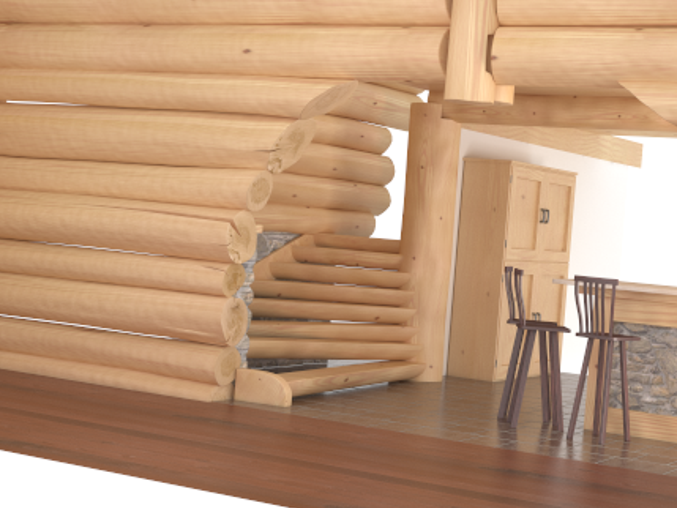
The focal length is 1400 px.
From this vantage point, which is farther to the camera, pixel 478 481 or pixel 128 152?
pixel 128 152

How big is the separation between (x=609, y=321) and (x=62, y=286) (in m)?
4.98

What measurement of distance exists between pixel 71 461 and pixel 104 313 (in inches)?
152

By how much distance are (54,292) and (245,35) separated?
2.99 meters

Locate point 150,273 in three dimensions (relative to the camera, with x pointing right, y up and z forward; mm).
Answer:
(-1613, -169, 12252)

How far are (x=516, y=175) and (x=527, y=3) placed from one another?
190 inches

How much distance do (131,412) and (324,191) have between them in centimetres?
486

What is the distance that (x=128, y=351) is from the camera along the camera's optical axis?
12.4 m

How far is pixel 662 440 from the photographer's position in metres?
11.4

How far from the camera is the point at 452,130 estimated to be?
1461 centimetres

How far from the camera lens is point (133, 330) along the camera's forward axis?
40.8ft

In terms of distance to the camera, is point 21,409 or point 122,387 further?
point 122,387

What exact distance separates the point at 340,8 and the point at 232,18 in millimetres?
1114

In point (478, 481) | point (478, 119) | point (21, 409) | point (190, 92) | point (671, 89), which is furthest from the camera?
point (478, 119)

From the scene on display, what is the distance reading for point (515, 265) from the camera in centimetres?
1527

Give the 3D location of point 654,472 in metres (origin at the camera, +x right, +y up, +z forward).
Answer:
(2.24, -1.56, 9.83)

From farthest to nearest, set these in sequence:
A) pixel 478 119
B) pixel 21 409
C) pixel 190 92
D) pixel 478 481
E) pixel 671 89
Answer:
1. pixel 478 119
2. pixel 190 92
3. pixel 21 409
4. pixel 671 89
5. pixel 478 481

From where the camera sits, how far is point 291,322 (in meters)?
13.8

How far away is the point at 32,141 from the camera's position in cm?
1314

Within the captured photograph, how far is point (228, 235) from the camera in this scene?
464 inches

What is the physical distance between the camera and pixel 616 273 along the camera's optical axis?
19.5m

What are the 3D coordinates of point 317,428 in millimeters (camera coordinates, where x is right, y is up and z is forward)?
(-154, -1338, 10807)

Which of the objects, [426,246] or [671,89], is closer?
[671,89]
